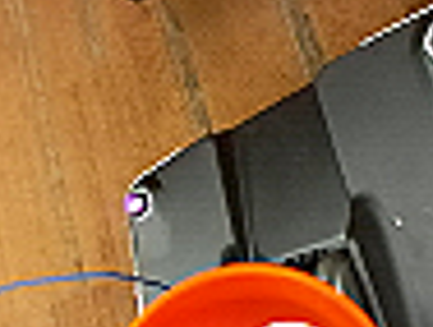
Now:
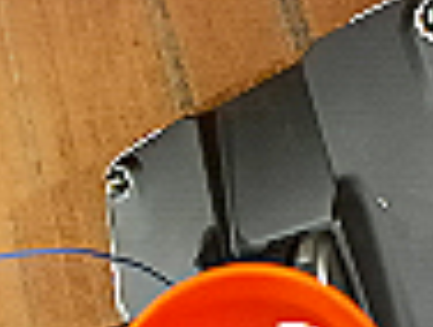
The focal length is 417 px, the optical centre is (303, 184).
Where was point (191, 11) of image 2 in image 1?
hidden
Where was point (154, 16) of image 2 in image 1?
[199, 134]
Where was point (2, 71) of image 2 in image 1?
[41, 167]
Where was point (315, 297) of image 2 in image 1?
on the gripper
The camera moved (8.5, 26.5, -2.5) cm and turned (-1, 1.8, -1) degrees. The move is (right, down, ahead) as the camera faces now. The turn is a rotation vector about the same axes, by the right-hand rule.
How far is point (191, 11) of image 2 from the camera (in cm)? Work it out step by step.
In image 1: hidden, so can't triangulate
Estimated depth ≈ 95.3 cm
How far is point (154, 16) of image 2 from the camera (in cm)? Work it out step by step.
In image 1: (199, 134)
Lens distortion: small
Without the rotation = (199, 134) rotated by (1, -1.8, 1) degrees = (186, 124)
Parallax in y = 124 - 16 = 108 px
Pixels from centre = 124 - 184 = -60 px
Depth = (focal length × move down - pixels from centre × move ahead) / parallax = (417 × 26.5 - (-60) × (-2.5)) / 108 = (11050.5 - 150) / 108 = 10900.5 / 108 = 100.9 cm
